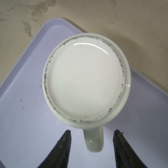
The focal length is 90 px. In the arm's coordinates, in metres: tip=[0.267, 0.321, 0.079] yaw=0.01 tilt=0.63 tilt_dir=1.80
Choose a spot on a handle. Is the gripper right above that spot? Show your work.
Handle: at (94, 141)
Where the gripper would land: (91, 136)
Error right in the image ≈ 0.004 m
Error up in the image ≈ -0.003 m
Image right, in the arm's axes = (cos(yaw), sin(yaw)) = (cos(0.01), sin(0.01)) = (1.000, 0.010)
Image up, in the arm's axes = (-sin(yaw), cos(yaw)) = (-0.010, 1.000)
Move = error right × image right + error up × image up = 0.004 × (1.000, 0.010) + (-0.003) × (-0.010, 1.000) = (0.004, -0.003) m
Target = tip + move = (0.267, 0.321) + (0.004, -0.003) = (0.271, 0.318) m
Length of the move = √(0.004² + (-0.003)²) = 0.005 m
Lined up (within 0.02 m)? 0.005 < 0.02, so yes
